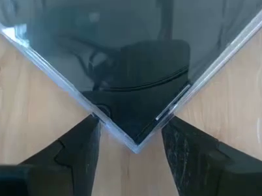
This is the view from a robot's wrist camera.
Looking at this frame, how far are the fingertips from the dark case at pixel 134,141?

10 mm

